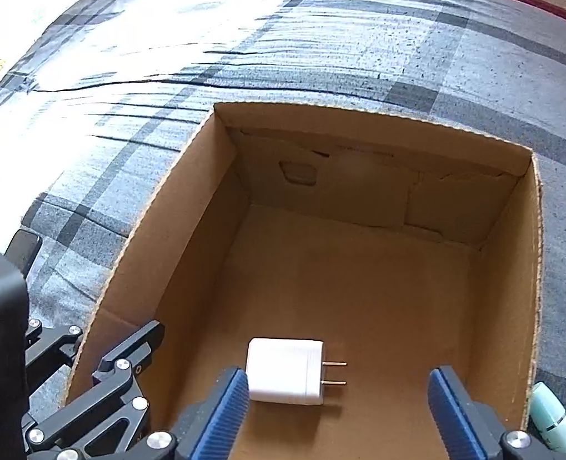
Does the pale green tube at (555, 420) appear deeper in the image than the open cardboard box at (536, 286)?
Yes

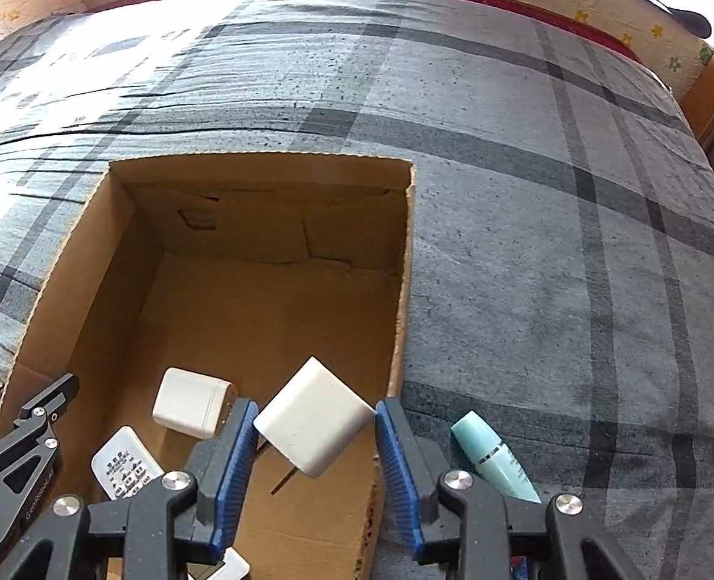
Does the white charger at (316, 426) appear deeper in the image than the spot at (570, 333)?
No

